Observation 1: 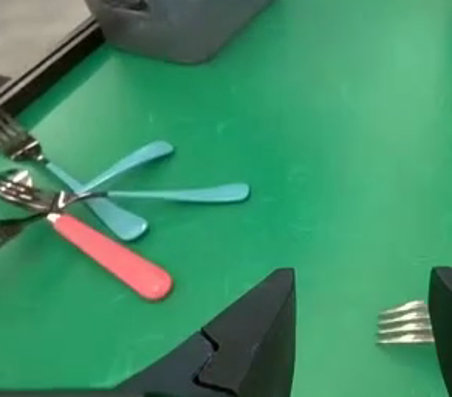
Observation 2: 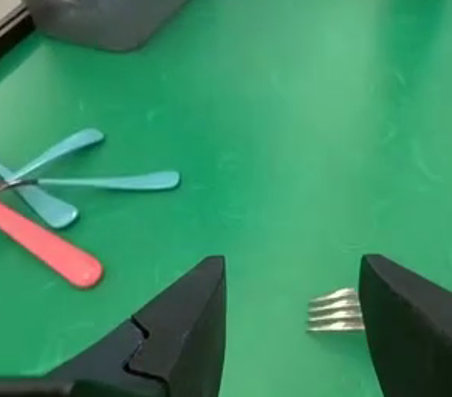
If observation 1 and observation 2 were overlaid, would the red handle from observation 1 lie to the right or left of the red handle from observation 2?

Right

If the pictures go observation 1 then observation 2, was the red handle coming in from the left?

No

